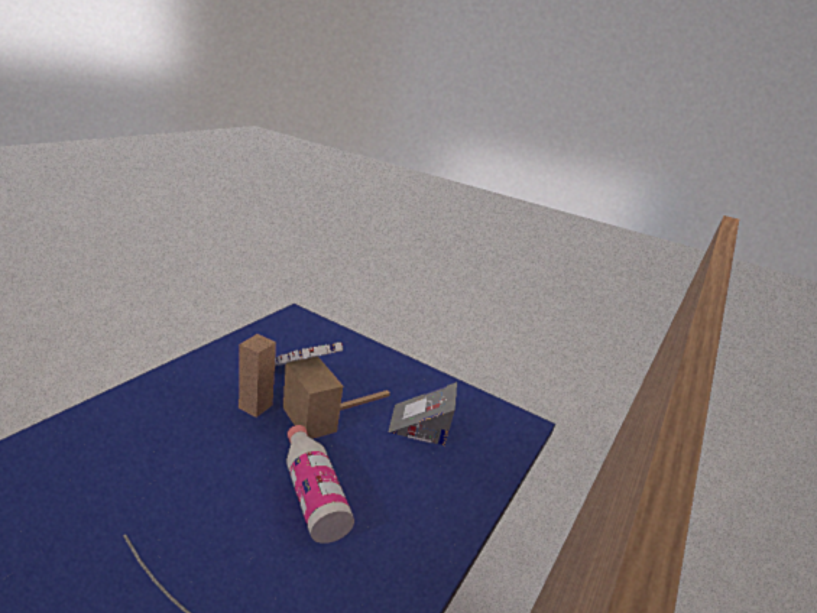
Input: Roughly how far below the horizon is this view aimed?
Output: 26 degrees
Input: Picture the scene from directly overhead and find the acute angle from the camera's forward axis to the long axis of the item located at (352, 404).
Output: 48 degrees
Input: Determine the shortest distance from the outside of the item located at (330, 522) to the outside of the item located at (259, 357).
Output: 0.091 metres
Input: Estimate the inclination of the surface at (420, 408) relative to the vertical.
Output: 52 degrees
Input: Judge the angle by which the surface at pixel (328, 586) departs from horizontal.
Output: 0 degrees
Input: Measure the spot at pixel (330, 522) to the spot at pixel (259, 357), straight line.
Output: 0.292 metres
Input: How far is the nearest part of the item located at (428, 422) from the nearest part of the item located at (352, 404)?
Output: 0.026 metres
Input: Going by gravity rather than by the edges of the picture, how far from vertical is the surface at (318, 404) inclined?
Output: 0 degrees
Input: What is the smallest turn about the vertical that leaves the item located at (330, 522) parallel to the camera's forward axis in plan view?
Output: 30 degrees
